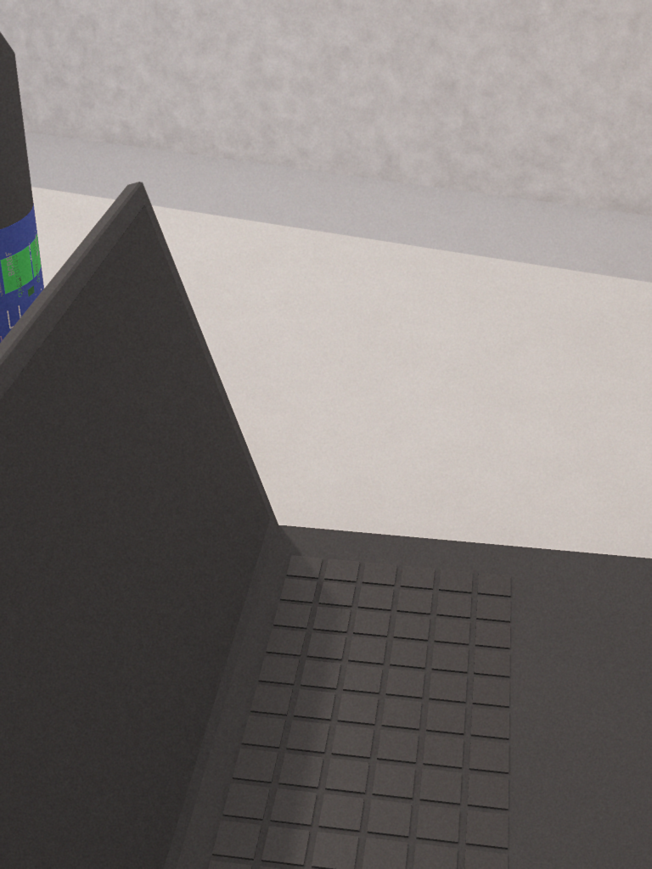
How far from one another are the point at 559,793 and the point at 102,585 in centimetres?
20.2

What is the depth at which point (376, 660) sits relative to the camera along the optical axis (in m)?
0.546

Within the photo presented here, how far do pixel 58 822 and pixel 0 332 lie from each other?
320 mm

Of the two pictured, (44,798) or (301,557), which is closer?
(44,798)

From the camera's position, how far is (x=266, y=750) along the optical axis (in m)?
0.500

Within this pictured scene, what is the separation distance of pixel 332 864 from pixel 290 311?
1.646 ft

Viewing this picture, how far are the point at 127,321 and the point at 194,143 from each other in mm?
3691

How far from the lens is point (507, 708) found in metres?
0.522

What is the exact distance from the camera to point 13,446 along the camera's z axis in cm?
39.4

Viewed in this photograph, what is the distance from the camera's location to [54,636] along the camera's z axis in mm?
397

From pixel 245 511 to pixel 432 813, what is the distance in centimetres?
18.3

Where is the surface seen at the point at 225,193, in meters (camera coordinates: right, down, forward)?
(-0.316, -0.758, 3.763)

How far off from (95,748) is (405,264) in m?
0.617

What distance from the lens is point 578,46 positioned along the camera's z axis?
136.32 inches

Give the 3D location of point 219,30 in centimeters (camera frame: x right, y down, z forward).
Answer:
(-34.0, -128.7, 382.2)

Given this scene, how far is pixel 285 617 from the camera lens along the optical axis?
1.872 feet

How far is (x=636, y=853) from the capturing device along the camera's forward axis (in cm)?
45.7

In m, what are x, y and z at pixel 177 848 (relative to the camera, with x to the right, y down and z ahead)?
(-0.056, 0.156, 0.453)

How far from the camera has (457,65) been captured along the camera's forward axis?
361.3 cm

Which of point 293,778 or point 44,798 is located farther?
point 293,778

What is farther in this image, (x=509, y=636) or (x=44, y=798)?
(x=509, y=636)

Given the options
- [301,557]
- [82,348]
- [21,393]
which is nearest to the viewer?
[21,393]

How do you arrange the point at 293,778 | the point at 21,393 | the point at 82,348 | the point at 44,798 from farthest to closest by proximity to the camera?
the point at 293,778, the point at 82,348, the point at 21,393, the point at 44,798
